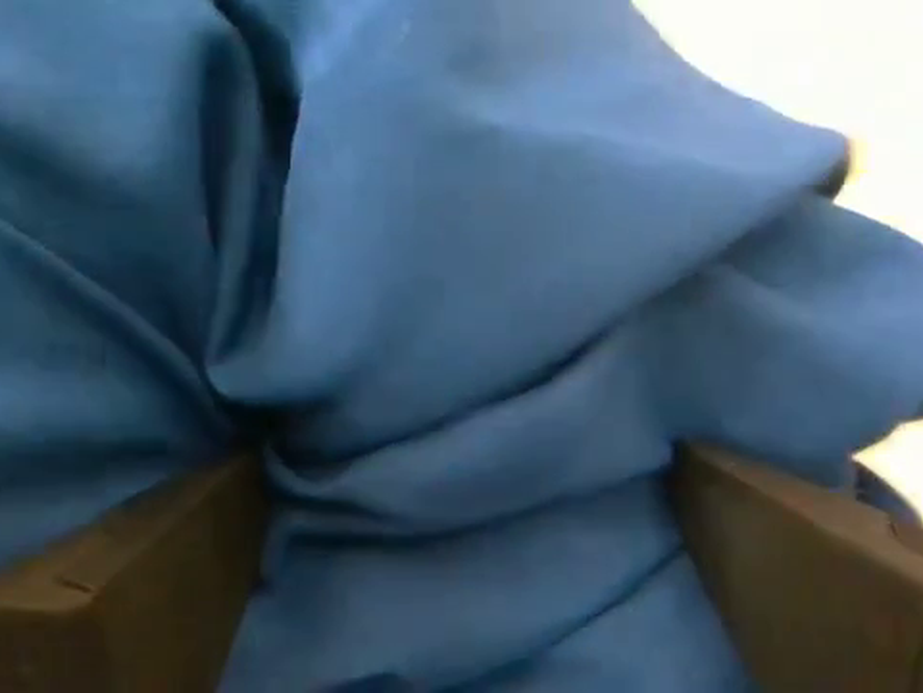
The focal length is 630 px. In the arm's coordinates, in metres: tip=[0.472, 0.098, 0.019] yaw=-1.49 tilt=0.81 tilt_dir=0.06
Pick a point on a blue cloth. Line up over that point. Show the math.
Blue cloth: at (402, 233)
Spot straight below the gripper: (476, 461)
Gap right in the picture ≈ -0.013 m
Gap up in the picture ≈ 0.023 m
Picture right, in the arm's axes = (cos(yaw), sin(yaw)) = (cos(-1.49), sin(-1.49)) = (0.081, -0.997)
Picture up, in the arm's axes = (-sin(yaw), cos(yaw)) = (0.997, 0.081)
Move = gap right × picture right + gap up × picture up = -0.013 × (0.081, -0.997) + 0.023 × (0.997, 0.081) = (0.022, 0.015) m
Goal = tip + move = (0.472, 0.098) + (0.022, 0.015) = (0.494, 0.113) m
Length of the move = √(0.022² + 0.015²) = 0.027 m
Lined up to begin with (within 0.02 m)? 0.027 ≥ 0.02, so no
